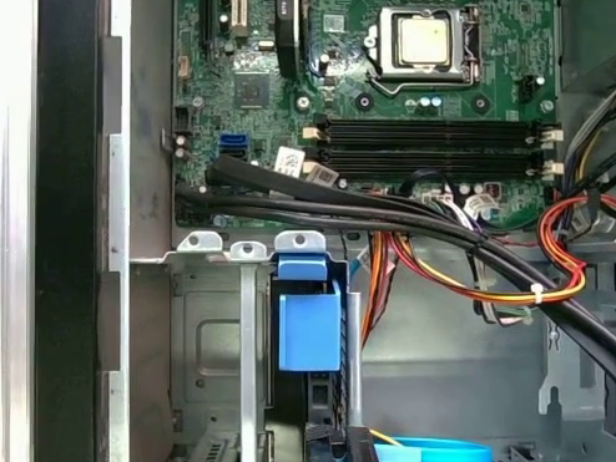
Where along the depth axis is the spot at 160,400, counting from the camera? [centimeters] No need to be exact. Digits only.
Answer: 28
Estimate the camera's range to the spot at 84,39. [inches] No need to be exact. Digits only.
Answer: 6
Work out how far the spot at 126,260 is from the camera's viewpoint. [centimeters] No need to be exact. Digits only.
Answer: 16
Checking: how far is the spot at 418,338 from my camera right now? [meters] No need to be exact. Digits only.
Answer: 0.32
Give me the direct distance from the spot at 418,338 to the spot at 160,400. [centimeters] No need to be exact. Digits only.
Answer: 17
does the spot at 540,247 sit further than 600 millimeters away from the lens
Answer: no
